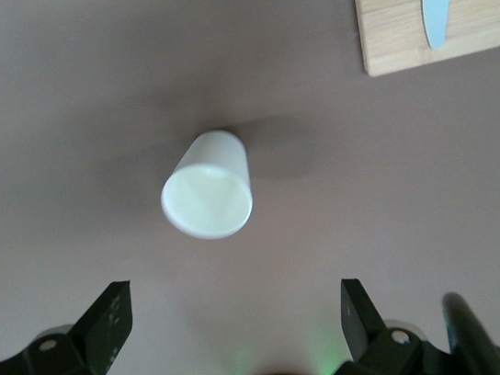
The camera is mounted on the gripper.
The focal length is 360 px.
Q: For a 3 centimeters opening, is the cup at x=207, y=207 narrow enough?
Options: Yes | No
A: No
Q: How far off is the cup at x=207, y=207 from whoever took this picture?
Options: 72.4 centimeters | 48.3 centimeters | 32.3 centimeters
A: 32.3 centimeters
